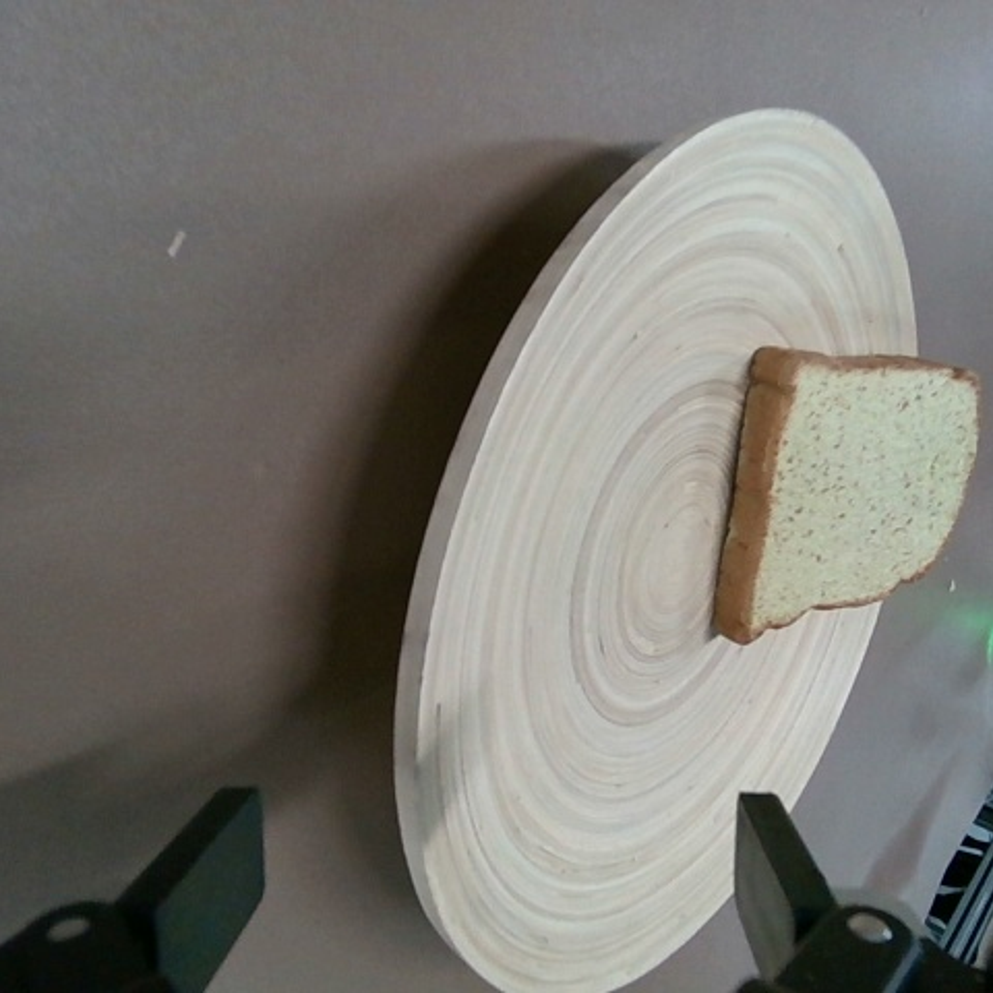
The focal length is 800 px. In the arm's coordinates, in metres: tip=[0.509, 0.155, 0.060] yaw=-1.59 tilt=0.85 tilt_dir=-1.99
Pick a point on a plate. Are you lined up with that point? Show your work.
Plate: at (586, 685)
Going straight down, the gripper lands at: (429, 756)
Error right in the image: about 0.083 m
Error up in the image: about -0.035 m, after correcting for the viewing angle (in raw pixels, the point is above the landing spot)
Image right, in the arm's axes = (cos(yaw), sin(yaw)) = (cos(-1.59), sin(-1.59)) = (-0.019, -1.000)
Image up, in the arm's axes = (-sin(yaw), cos(yaw)) = (1.000, -0.019)
Move = error right * image right + error up * image up = 0.083 * (-0.019, -1.000) + (-0.035) * (1.000, -0.019) = (-0.037, -0.082) m
Goal = tip + move = (0.509, 0.155) + (-0.037, -0.082) = (0.472, 0.073) m
Length of the move = sqrt((-0.037)^2 + (-0.082)^2) = 0.090 m
Lined up (within 0.02 m)? 0.090 >= 0.02, so no
